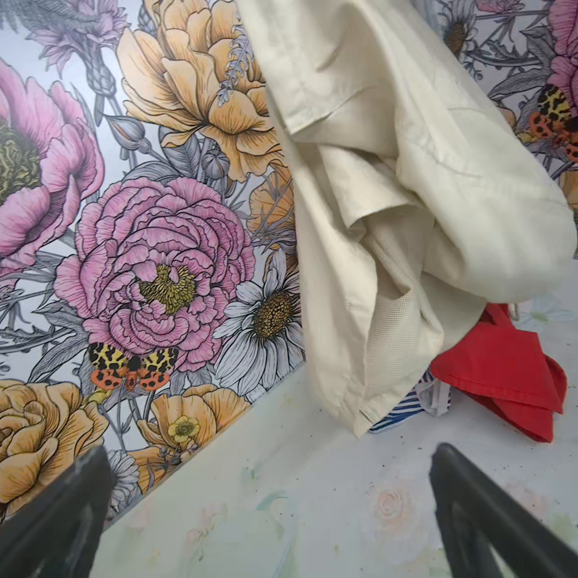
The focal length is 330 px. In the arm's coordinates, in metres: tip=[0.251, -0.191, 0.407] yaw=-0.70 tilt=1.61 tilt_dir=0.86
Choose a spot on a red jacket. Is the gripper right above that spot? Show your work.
Red jacket: pixel (498, 372)
Going straight down, the gripper lands: below the picture
Gap right in the picture ≈ 0.189 m
Gap up in the picture ≈ 0.263 m
Picture right, in the arm's axes = (cos(yaw), sin(yaw)) = (cos(-0.70), sin(-0.70)) = (0.765, -0.644)
Picture up, in the arm's axes = (-sin(yaw), cos(yaw)) = (0.644, 0.765)
Move = gap right * picture right + gap up * picture up = 0.189 * (0.765, -0.644) + 0.263 * (0.644, 0.765) = (0.314, 0.079) m
Target = tip + move = (0.251, -0.191) + (0.314, 0.079) = (0.565, -0.112) m
Distance to move = sqrt(0.314^2 + 0.079^2) = 0.324 m
Lined up (within 0.02 m)? 0.324 >= 0.02, so no
